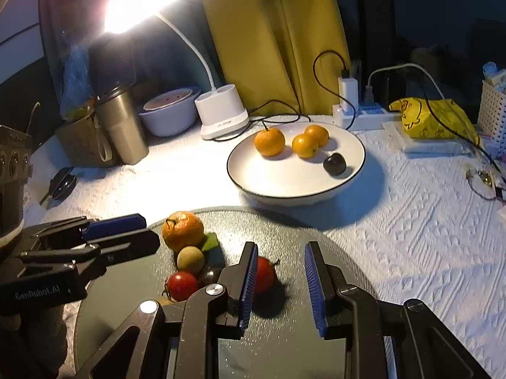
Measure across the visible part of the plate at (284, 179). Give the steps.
Actual span ≈ 17.0 cm
Opposite edges: (227, 169), (365, 158)
Span in pixels = √((365 - 227)² + (169 - 158)²) = 138 px
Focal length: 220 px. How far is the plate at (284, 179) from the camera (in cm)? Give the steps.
Distance from the camera = focal length · actual span / span in pixels = 220 · 17.0 / 138 = 27.1 cm
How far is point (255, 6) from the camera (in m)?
0.28
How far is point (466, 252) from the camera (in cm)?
15.5
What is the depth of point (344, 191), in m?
0.25
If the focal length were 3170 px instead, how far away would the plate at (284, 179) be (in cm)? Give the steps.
Distance from the camera = focal length · actual span / span in pixels = 3170 · 17.0 / 138 = 390.5 cm
